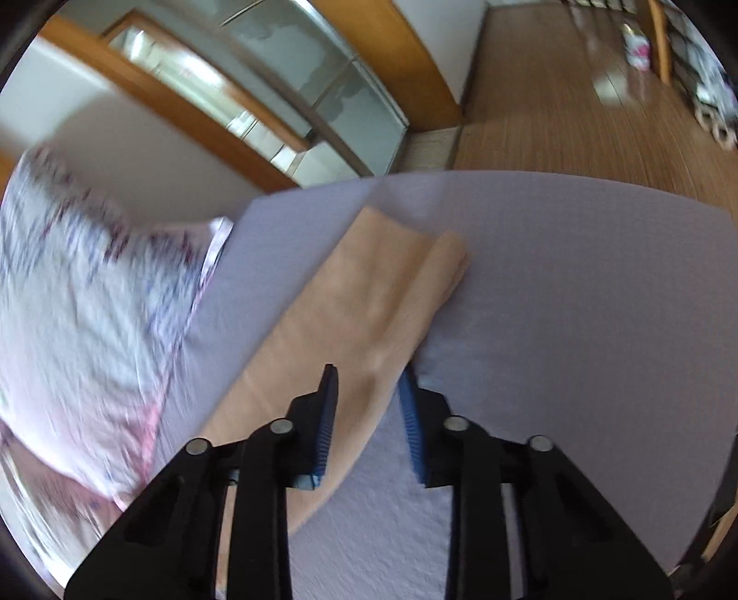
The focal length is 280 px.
Operator: Which object has the greater depth, pixel (292,485) or pixel (524,384)?
Robot: pixel (524,384)
Operator: Can you tell me which is farther away, pixel (563,355) or pixel (213,384)?
Robot: pixel (213,384)
Operator: Along the viewing direction, how far away is pixel (380,272) in inches?
Robot: 7.2
Operator: What's the depth to pixel (359,361) in inches?
Robot: 6.5
Operator: I'd like to know the distance between pixel (576,437) and pixel (563,355). Give it in inches.
Robot: 1.6
Operator: What is the distance between the camera and pixel (576,437) in inches?
Robot: 3.5
